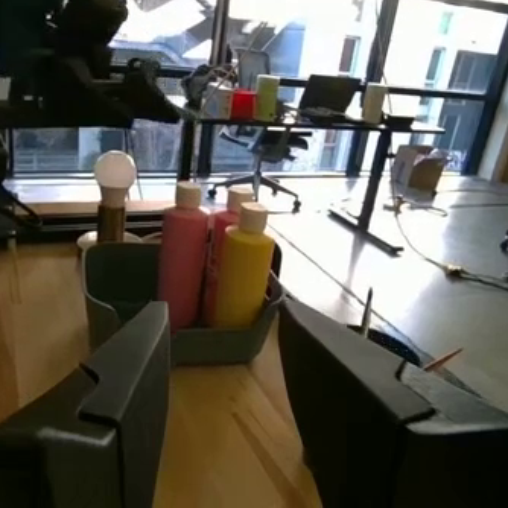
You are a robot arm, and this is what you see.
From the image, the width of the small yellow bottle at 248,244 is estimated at five centimetres.
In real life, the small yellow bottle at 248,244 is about thirteen centimetres long.
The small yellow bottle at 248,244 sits forty-six centimetres from the camera.
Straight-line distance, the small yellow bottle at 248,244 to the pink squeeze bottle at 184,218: seven centimetres.
